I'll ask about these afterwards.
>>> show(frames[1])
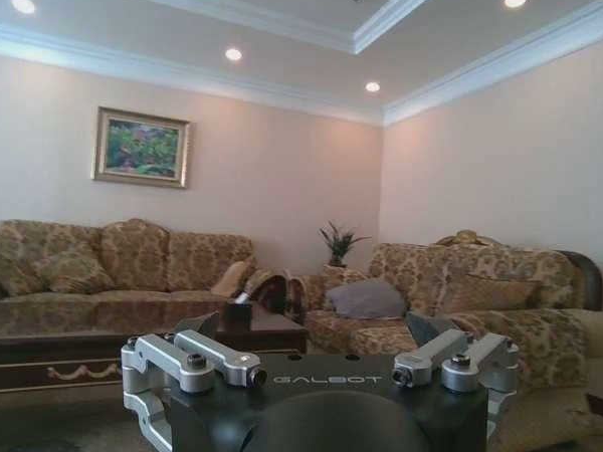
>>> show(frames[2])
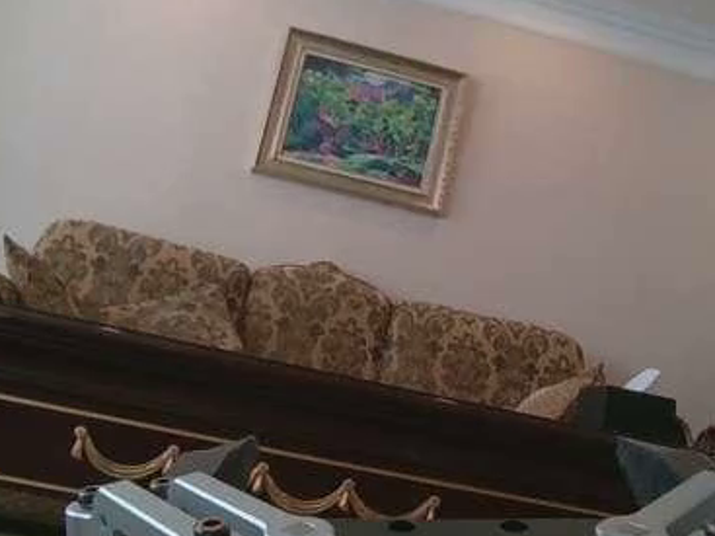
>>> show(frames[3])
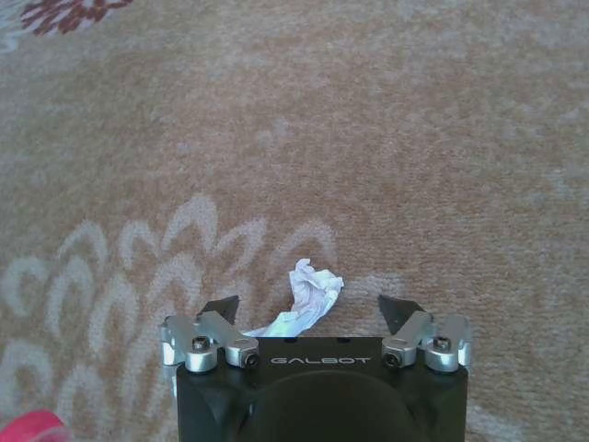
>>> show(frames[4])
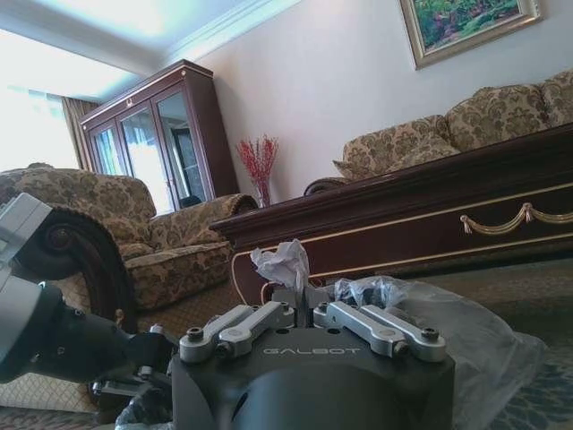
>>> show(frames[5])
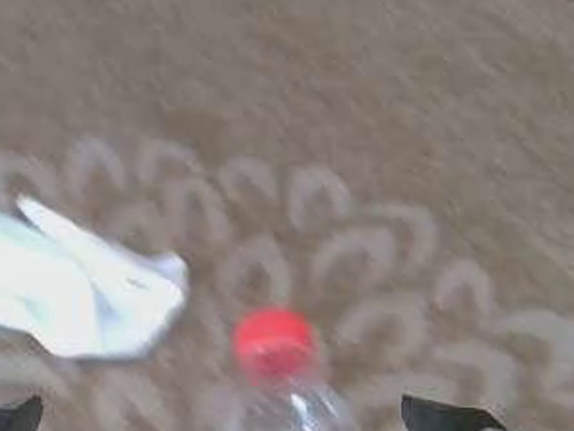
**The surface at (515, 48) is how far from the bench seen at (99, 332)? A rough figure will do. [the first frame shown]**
About 11 ft apart.

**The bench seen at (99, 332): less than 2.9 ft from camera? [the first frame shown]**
No.

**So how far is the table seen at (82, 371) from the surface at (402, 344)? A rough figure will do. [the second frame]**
roughly 6 ft

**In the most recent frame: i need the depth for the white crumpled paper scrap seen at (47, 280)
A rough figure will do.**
Maybe 1 ft.

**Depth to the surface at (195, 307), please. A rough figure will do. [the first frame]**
Looks like 7 ft.

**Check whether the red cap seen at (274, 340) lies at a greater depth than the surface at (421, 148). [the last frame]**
No.

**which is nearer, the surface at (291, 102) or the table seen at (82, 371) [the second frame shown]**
The table seen at (82, 371), by the look of it.

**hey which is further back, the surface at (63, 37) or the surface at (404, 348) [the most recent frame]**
The surface at (63, 37) is the farther one.

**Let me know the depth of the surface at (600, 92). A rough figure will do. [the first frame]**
Its depth is about 8 ft.

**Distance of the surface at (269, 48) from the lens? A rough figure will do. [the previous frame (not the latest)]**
The depth is 10 ft.

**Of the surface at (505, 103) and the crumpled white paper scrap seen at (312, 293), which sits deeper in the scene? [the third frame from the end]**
The surface at (505, 103) is further away.

